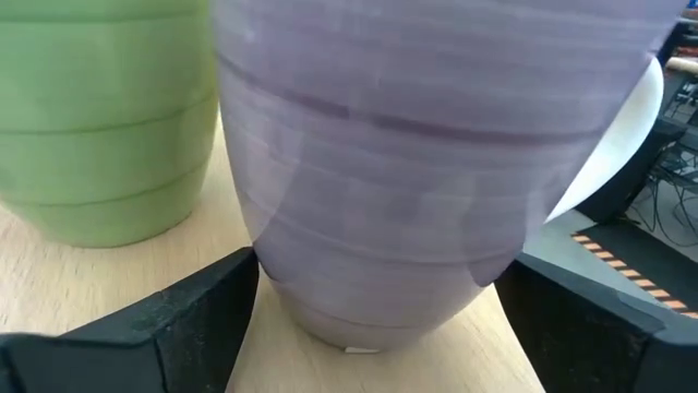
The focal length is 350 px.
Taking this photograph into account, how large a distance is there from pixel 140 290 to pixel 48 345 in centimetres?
8.6

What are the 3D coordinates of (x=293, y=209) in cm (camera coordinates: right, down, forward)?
(-1.1, 0.2, 7.3)

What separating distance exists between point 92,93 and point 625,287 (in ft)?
6.556

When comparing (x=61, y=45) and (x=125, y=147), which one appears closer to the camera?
(x=61, y=45)

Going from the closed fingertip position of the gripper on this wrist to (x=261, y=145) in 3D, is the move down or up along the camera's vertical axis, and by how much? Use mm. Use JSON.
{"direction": "up", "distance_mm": 29}

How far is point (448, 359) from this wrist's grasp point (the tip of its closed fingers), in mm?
38

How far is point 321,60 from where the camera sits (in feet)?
0.165

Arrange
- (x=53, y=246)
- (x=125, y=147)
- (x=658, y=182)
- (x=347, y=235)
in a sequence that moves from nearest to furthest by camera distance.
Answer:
(x=347, y=235) → (x=125, y=147) → (x=53, y=246) → (x=658, y=182)

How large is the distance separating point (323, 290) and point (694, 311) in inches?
81.47

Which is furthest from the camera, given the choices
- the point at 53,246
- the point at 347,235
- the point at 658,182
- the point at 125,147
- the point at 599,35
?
the point at 658,182

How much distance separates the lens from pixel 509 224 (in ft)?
0.225

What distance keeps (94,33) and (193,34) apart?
0.078 feet

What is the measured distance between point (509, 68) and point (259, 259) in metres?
0.080

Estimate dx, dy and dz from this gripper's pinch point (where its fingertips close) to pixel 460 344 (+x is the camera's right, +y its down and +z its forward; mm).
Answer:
(27, 29, 5)

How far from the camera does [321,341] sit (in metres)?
0.110

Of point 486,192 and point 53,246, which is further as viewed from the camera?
point 53,246

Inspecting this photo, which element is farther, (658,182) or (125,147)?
(658,182)

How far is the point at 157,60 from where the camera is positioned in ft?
0.303

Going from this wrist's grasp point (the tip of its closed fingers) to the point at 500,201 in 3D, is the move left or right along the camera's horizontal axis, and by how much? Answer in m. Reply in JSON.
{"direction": "right", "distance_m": 0.017}

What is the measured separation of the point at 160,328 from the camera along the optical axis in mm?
60

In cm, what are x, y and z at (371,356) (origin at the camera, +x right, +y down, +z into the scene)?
(0.8, 4.8, 10.8)

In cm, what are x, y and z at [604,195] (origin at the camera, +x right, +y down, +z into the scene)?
(138.3, -1.6, 188.3)

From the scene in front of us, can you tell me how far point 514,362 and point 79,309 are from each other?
0.137 m

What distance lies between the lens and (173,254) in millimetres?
131

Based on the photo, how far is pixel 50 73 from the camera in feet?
0.266

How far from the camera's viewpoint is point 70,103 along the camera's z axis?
0.087m

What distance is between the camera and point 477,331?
4.70 inches
